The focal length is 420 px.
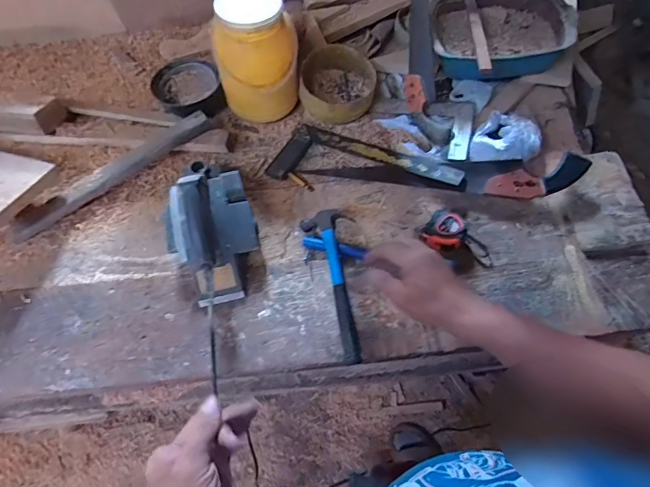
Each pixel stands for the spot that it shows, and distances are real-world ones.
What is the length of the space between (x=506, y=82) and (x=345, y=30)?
0.384 meters

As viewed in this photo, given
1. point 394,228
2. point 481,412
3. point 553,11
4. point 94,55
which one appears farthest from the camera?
point 481,412

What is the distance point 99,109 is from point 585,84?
1096mm

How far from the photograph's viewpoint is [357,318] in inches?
27.83

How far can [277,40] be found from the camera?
2.593 feet

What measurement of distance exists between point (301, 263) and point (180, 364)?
10.28 inches

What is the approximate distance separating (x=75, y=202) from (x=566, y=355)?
32.88 inches

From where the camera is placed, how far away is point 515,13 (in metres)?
0.906

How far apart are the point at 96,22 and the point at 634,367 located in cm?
125.0

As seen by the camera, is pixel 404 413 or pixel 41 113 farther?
pixel 404 413

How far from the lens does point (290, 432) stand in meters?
1.346

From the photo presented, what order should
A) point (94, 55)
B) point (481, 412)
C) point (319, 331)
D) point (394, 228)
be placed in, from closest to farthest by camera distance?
point (319, 331) < point (394, 228) < point (94, 55) < point (481, 412)

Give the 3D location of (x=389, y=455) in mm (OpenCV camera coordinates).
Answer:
(204, 666, 1324)

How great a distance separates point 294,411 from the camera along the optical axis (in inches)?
54.89

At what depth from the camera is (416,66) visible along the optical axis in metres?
0.881

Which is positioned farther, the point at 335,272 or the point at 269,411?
the point at 269,411

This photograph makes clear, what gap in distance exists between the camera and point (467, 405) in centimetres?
135.9

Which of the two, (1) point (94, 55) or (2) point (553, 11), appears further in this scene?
(1) point (94, 55)

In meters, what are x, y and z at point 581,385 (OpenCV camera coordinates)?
(0.251, 0.138, 0.408)

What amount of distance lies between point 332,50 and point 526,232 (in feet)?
1.802

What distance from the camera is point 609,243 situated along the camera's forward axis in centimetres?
73.5

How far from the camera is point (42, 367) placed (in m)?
0.691

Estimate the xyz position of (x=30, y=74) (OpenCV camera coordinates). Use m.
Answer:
(-0.702, -0.403, 1.018)
